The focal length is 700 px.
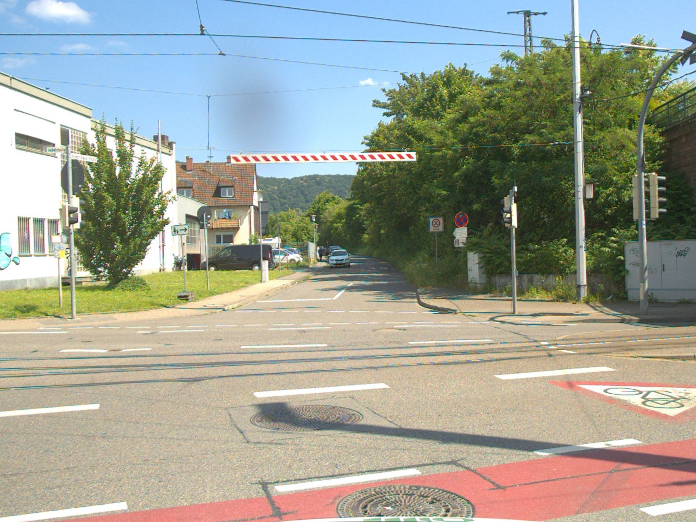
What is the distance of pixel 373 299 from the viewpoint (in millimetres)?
24650

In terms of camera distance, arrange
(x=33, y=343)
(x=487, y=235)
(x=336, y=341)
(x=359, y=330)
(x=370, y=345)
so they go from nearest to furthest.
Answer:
(x=370, y=345)
(x=336, y=341)
(x=33, y=343)
(x=359, y=330)
(x=487, y=235)

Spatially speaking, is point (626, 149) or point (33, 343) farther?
point (626, 149)

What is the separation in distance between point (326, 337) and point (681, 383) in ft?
24.4

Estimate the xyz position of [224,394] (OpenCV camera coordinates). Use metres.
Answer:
(-1.34, 1.39, 7.72)

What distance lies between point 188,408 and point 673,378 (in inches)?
219

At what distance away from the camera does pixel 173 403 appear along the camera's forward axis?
291 inches

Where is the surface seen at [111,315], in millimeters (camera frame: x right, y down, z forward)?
(-6581, 1437, 19914)

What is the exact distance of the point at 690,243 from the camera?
2001 centimetres

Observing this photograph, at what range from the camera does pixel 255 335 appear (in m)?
14.7

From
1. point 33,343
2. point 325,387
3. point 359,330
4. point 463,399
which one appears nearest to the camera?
point 463,399

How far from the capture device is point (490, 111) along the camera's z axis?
993 inches

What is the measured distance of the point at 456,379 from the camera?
821cm

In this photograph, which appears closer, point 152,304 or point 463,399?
point 463,399

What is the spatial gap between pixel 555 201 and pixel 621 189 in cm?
238

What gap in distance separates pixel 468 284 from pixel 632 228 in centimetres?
637

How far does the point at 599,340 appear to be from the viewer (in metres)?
11.4

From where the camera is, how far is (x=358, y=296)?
85.1 ft

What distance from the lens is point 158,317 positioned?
65.3ft

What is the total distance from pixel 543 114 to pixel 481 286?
19.8 ft

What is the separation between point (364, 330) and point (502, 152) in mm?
14287

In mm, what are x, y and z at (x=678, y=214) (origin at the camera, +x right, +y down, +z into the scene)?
(11499, -1548, 23890)
